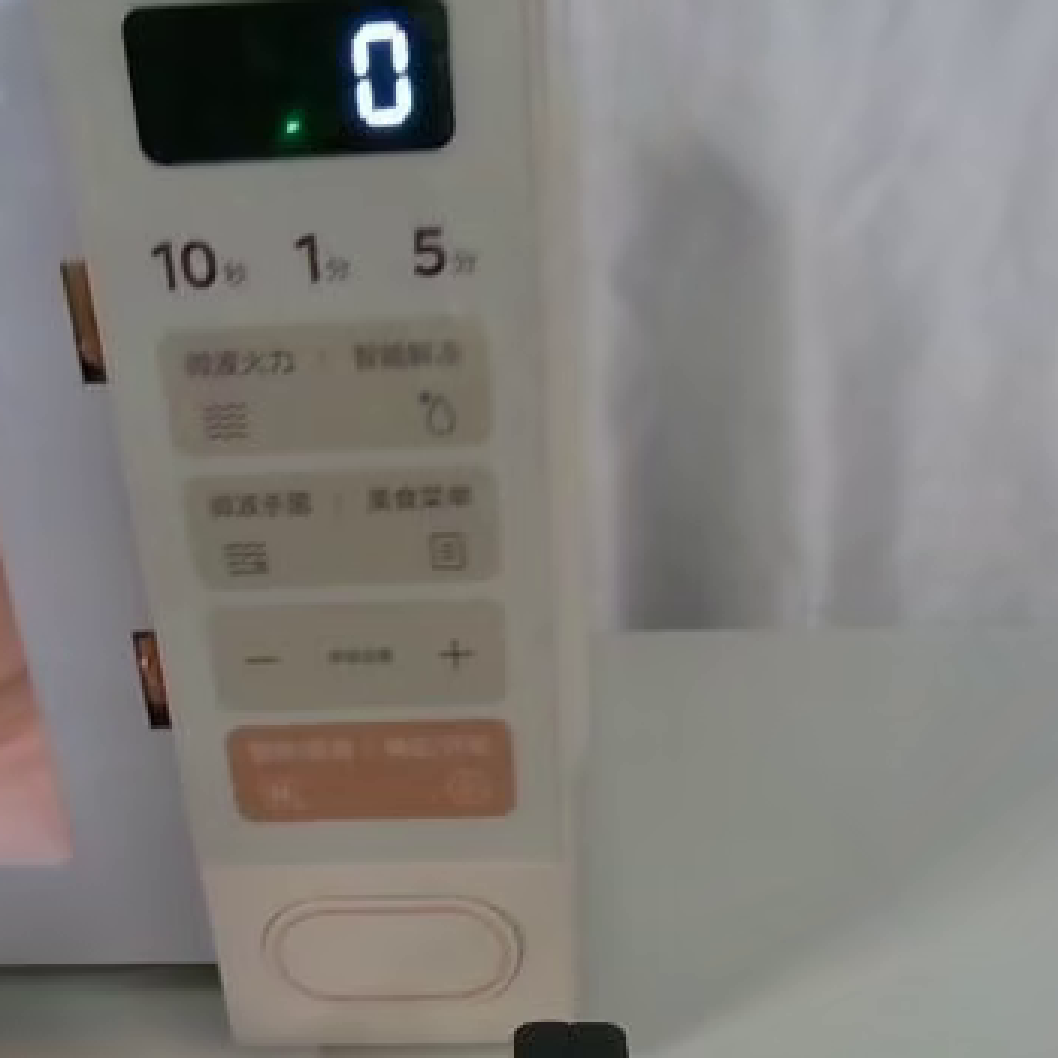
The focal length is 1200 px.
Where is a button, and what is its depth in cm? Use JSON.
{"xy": [391, 947], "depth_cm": 26.5}
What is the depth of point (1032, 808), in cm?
37.7
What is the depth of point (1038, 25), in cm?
47.8
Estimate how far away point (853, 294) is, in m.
0.524
